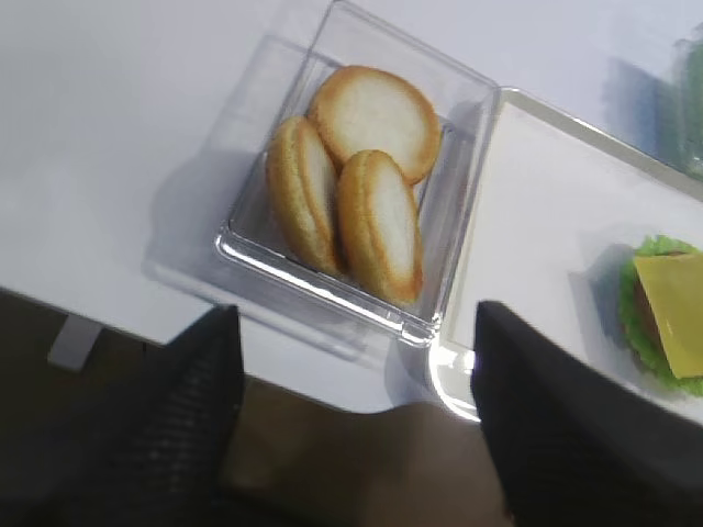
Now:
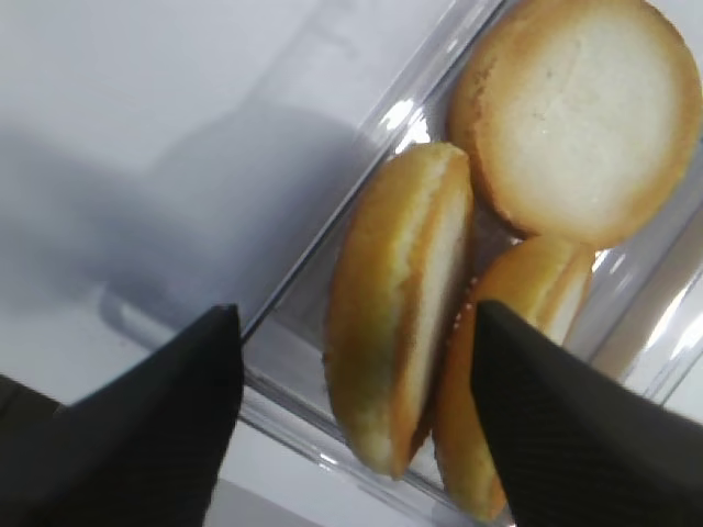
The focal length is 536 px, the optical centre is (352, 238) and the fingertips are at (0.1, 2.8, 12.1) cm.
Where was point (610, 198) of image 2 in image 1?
[404, 155]
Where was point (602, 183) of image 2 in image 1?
[397, 149]
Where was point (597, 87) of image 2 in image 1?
[374, 107]
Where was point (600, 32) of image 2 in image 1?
[365, 85]
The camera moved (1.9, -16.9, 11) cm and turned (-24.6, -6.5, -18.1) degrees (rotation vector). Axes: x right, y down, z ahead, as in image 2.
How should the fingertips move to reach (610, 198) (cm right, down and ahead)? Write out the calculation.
Match in image 1: (404, 155)
Lens distortion: small
Without the rotation = (404, 155) rotated by (24.6, 6.5, 18.1) degrees = (550, -79)
Shift in y = -79 - 198 = -277 px
Pixels from centre = -79 - 238 = -317 px
Depth = (focal length * move down - pixels from centre * move ahead) / shift = (536 * (-16.9) - (-317) * 11) / (-277) = (-9058.4 - (-3487)) / (-277) = -5571.4 / (-277) = 20.1 cm
Right of the camera = (x - centre x) * depth / focal length = (610 - 352) * 20.1 / 536 = 9.7 cm
Down from the camera = (y - centre y) * depth / focal length = (198 - 238) * 20.1 / 536 = -1.5 cm
From the fingertips = (right, down, depth) - fingertips = (9.7, -1.5, 20.1) - (0.1, 2.8, 12.1) = (9.6, -4.3, 8.0) cm
Between the fingers? no
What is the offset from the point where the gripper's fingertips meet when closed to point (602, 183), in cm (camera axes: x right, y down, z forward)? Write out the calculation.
Match in image 1: (397, 149)
Lens distortion: small
Without the rotation = (397, 149) rotated by (24.6, 6.5, 18.1) degrees = (545, -89)
Shift in y = -89 - 183 = -272 px
Pixels from centre = -89 - 238 = -327 px
Depth = (focal length * move down - pixels from centre * move ahead) / shift = (536 * (-16.9) - (-327) * 11) / (-272) = (-9058.4 - (-3597)) / (-272) = -5461.4 / (-272) = 20.1 cm
Right of the camera = (x - centre x) * depth / focal length = (602 - 352) * 20.1 / 536 = 9.4 cm
Down from the camera = (y - centre y) * depth / focal length = (183 - 238) * 20.1 / 536 = -2.1 cm
From the fingertips = (right, down, depth) - fingertips = (9.4, -2.1, 20.1) - (0.1, 2.8, 12.1) = (9.3, -4.9, 8.0) cm
Between the fingers? no
